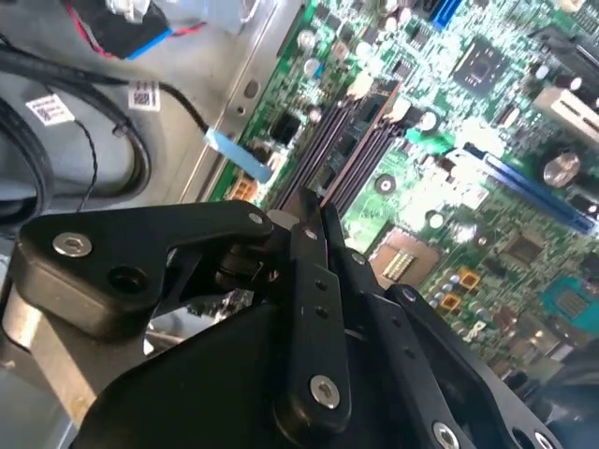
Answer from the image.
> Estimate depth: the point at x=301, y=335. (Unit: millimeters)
About 72 mm from the camera.
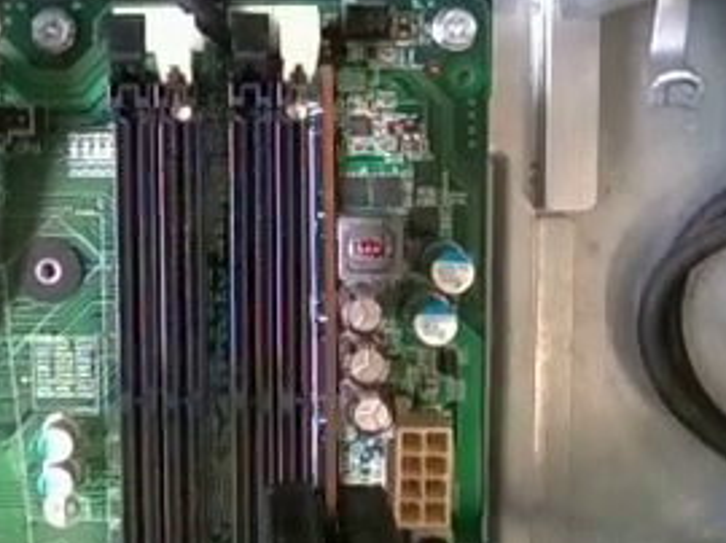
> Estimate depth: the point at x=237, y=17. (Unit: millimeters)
About 172 mm from the camera.
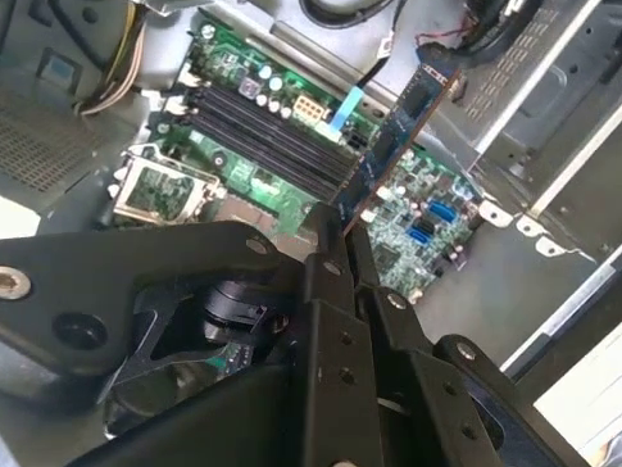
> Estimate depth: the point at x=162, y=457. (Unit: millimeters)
About 61 mm from the camera.
